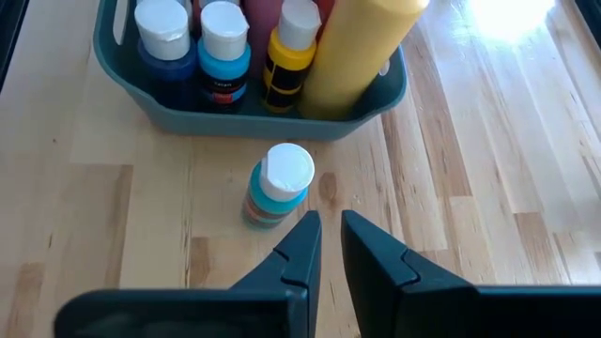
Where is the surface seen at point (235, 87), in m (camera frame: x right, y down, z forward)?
(-0.050, -0.057, 0.212)

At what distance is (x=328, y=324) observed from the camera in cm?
22.6

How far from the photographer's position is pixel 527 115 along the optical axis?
36.9 centimetres

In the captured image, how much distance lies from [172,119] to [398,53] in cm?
17.1

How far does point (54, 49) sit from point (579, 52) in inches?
25.72

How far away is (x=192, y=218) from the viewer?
8.98 inches

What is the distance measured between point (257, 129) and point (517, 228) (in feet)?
0.903

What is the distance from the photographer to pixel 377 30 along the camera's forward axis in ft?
0.561

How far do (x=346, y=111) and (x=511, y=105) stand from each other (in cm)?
24.9

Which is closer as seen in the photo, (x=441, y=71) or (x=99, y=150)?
(x=99, y=150)

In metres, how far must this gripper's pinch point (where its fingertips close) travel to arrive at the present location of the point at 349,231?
0.020

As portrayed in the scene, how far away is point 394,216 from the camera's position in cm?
27.3

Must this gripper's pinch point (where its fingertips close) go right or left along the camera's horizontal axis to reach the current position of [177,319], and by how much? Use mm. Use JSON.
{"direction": "left", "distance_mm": 26}

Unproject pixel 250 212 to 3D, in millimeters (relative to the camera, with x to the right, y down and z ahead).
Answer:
(-38, 29, 205)

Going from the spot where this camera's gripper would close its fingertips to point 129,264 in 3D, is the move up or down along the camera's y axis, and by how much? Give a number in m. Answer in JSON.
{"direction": "down", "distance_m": 0.047}

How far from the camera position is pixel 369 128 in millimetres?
301

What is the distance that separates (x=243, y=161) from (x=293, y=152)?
0.350 feet

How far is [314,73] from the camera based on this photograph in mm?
225

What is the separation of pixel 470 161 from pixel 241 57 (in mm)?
257

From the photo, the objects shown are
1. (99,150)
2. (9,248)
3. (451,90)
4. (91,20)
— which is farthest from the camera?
(451,90)

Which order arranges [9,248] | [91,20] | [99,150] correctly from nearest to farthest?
[9,248]
[99,150]
[91,20]

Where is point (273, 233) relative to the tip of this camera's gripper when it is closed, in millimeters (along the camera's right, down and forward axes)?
(-36, 32, 131)

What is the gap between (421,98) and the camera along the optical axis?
13.15 inches

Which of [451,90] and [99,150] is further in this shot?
[451,90]

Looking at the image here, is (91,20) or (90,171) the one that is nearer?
(90,171)

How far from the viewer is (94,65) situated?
251 millimetres

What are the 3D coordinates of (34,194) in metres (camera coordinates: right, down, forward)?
(-0.187, 0.017, 0.207)
